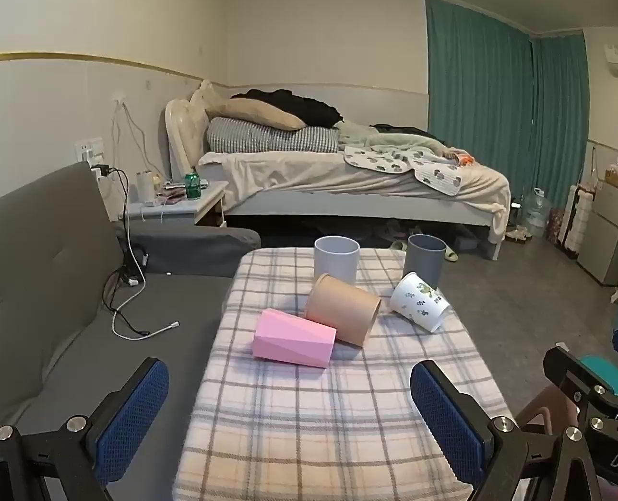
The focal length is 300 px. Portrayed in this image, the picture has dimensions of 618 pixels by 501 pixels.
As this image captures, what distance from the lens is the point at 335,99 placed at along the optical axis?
108.44 inches

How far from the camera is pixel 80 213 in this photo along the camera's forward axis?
0.71 meters

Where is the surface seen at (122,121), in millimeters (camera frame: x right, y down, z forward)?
(-820, -606, 1046)

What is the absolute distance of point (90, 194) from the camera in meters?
0.77

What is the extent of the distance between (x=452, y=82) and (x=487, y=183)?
1852 mm

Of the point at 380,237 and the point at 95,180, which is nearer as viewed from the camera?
the point at 95,180

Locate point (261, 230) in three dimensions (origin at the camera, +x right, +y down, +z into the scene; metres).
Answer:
(-0.319, -0.140, 1.987)

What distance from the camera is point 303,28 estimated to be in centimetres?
242.3

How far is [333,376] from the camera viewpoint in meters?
0.35

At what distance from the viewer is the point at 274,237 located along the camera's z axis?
1968 mm

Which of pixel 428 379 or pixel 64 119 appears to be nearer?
pixel 428 379

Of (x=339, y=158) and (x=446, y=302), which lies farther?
(x=339, y=158)

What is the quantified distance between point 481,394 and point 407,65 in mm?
3238

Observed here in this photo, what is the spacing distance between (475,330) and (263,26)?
10.502 ft

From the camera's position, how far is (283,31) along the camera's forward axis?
2434 mm

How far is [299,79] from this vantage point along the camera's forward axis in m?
2.67

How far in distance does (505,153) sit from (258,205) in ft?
10.23

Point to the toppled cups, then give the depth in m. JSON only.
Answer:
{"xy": [343, 316], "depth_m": 0.372}
